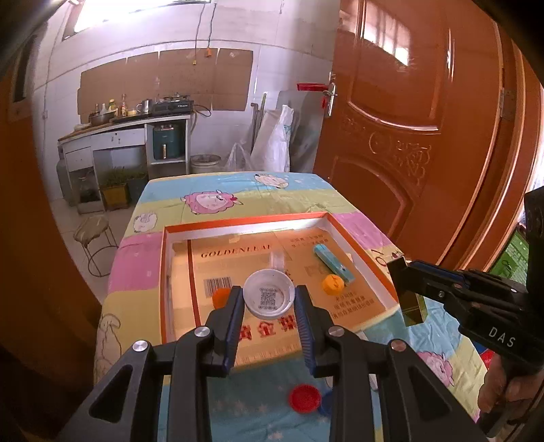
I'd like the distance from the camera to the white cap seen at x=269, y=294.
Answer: 11.9 cm
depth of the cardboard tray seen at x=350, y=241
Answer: 33.7 cm
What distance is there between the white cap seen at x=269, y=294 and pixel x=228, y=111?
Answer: 203.4 cm
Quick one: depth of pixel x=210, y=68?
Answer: 138.1 cm
